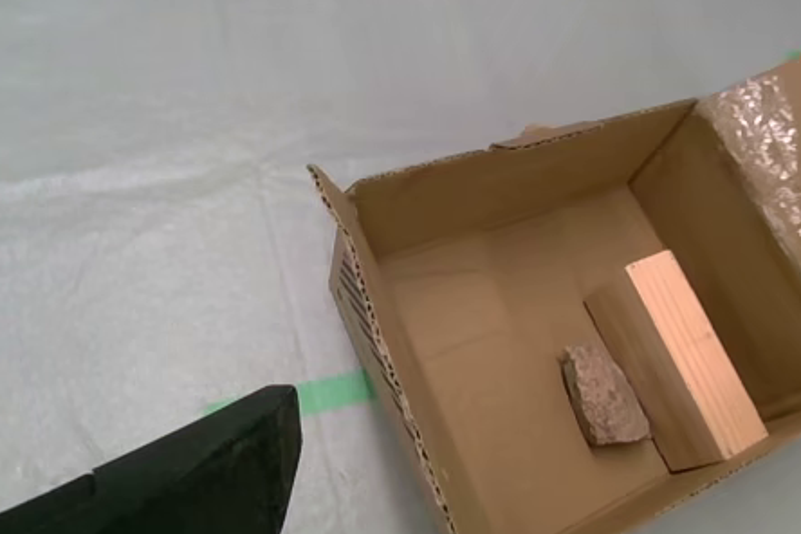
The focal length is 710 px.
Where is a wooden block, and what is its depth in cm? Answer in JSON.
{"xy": [648, 313], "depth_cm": 40.2}
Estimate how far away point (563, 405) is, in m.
0.434
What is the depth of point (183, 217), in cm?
42.1
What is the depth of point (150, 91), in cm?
44.5
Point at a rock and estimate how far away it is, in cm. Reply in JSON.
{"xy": [612, 419], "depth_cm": 41.5}
